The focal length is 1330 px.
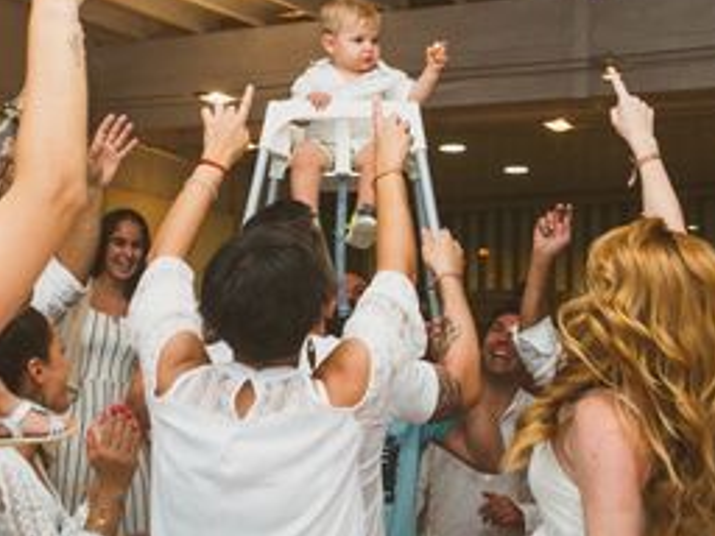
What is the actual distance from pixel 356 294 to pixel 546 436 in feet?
7.97

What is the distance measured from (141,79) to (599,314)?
7827 millimetres

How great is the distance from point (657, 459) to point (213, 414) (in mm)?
800

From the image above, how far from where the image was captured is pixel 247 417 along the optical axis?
7.89 ft

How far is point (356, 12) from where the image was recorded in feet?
13.8

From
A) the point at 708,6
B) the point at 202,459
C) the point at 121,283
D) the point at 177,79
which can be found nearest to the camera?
the point at 202,459

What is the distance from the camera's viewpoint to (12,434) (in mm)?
2613

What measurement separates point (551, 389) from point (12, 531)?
1.03 metres

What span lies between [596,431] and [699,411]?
191mm

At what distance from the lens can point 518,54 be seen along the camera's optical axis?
858 cm

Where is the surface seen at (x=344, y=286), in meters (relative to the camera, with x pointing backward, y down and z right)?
(-4.56, 0.06, -0.04)

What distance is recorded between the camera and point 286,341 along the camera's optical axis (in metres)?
2.45

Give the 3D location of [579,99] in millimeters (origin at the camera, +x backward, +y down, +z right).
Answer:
(-8422, -1076, 1412)

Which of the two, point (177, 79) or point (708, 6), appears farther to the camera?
point (177, 79)

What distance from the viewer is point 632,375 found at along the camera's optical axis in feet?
8.02

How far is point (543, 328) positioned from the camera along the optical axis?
173 inches

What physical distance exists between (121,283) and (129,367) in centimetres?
34

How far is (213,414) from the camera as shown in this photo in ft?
7.93

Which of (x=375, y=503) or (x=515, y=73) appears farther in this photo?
(x=515, y=73)

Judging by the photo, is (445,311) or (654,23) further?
(654,23)

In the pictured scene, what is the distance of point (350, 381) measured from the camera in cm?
243

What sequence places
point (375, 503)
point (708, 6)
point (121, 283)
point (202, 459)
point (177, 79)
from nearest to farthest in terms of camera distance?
point (202, 459), point (375, 503), point (121, 283), point (708, 6), point (177, 79)

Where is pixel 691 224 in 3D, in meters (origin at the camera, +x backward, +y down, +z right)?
(-12.75, -0.42, 3.18)
